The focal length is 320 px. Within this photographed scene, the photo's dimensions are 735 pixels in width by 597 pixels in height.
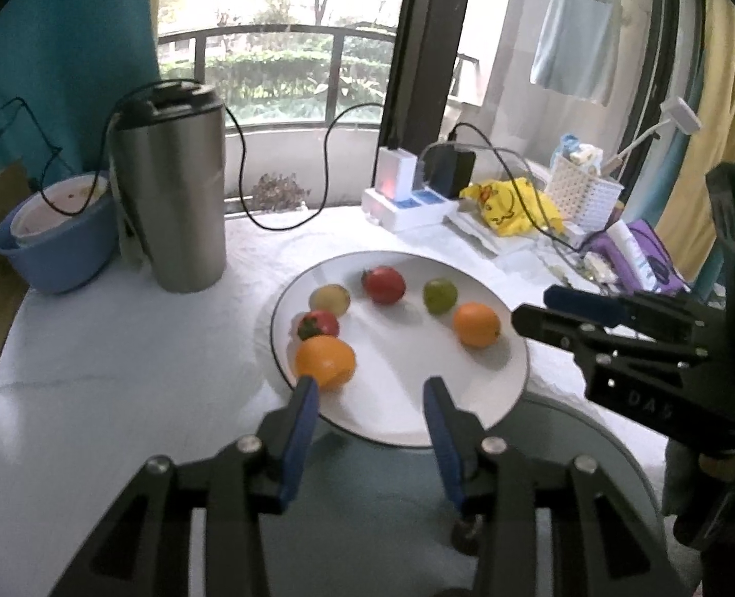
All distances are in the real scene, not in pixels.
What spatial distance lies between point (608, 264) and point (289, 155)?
1.633 m

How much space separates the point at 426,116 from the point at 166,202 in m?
0.362

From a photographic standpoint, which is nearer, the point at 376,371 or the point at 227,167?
the point at 376,371

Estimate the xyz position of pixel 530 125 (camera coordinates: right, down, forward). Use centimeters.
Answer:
(104.9, -112.3, 161.8)

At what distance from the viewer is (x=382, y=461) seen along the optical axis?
0.164 meters

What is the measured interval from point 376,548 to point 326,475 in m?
0.050

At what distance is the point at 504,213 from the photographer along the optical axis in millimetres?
337

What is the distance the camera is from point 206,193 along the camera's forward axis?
0.201 meters

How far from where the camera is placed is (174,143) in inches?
6.23

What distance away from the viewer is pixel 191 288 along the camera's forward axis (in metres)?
0.241

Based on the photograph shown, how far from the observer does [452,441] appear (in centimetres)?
7.7

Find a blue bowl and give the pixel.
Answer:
(56, 237)

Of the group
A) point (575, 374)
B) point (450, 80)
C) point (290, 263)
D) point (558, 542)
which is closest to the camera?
point (558, 542)

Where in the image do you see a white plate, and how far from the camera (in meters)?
[400, 413], 0.185 meters

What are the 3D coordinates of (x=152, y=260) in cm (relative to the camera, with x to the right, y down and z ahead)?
(-17.6, -3.3, 21.4)

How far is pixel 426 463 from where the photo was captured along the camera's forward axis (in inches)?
6.48

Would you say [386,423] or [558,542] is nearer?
[558,542]

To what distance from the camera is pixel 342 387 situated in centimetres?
19.2

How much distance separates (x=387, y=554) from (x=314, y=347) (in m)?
0.123
